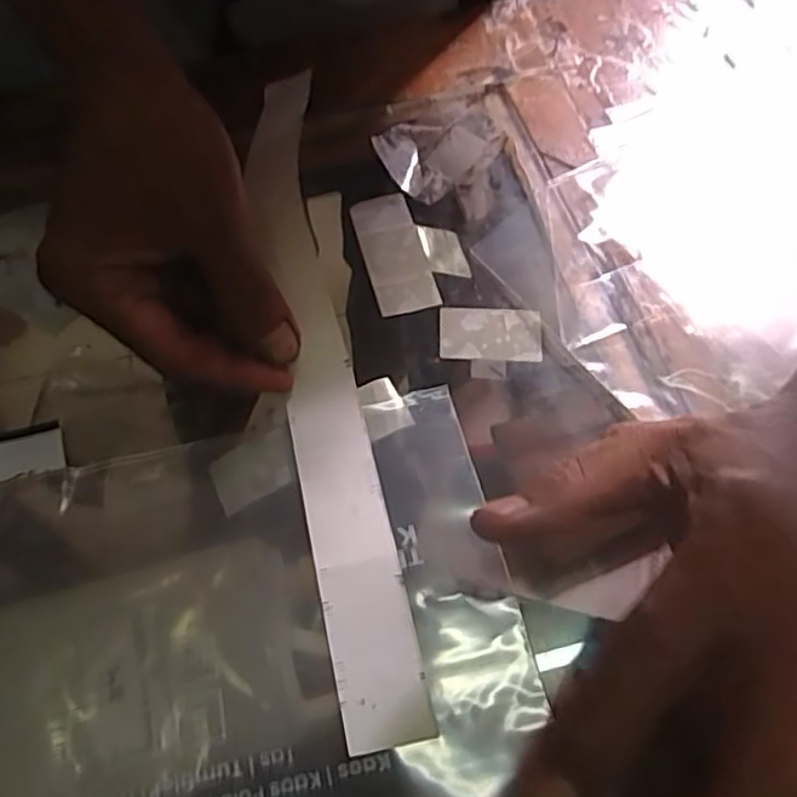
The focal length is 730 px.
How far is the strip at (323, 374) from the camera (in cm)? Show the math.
Edge pixels: (267, 85), (392, 749)
True size ≈ 26.7 cm
Size in the image = √((392 − 267)² + (749 − 85)²) = 676 px
Depth = focal length × true size ÷ size in the image = 730 × 26.7 ÷ 676 = 28.8 cm
